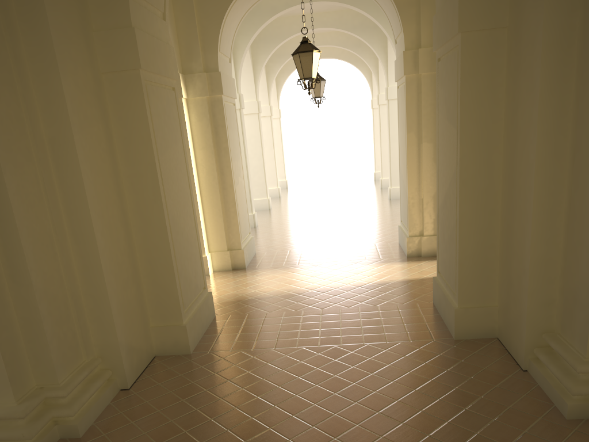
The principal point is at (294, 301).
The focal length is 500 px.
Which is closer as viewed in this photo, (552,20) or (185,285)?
(552,20)

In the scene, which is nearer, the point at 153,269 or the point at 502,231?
the point at 502,231

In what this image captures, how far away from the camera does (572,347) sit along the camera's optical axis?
4871mm

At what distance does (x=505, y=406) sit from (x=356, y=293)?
13.4 ft

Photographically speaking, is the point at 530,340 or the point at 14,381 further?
the point at 530,340

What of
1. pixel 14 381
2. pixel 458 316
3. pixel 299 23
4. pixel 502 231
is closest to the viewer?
pixel 14 381

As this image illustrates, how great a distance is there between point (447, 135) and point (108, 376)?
5097mm

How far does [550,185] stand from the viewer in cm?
492

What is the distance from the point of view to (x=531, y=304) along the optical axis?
5.31 metres

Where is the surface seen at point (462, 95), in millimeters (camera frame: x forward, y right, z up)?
(5627, 1873, 2295)

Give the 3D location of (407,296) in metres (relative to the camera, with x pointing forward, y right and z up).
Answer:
(8.33, 1.87, 0.09)

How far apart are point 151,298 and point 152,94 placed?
2.56m

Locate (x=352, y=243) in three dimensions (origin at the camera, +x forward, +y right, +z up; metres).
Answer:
(12.50, 1.43, 1.43)

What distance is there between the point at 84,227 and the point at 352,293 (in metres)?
4.68

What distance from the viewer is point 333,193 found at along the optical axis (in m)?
23.0

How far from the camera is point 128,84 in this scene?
5855mm

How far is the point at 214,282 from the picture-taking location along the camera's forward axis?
1026 centimetres

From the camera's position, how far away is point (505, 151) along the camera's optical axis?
569 cm

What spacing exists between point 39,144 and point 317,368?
3.84 meters

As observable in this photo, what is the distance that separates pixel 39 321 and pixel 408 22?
330 inches

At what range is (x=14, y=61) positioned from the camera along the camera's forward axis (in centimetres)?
473

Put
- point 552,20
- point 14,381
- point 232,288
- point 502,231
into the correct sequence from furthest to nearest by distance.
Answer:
point 232,288 → point 502,231 → point 14,381 → point 552,20

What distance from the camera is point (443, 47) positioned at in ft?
20.7
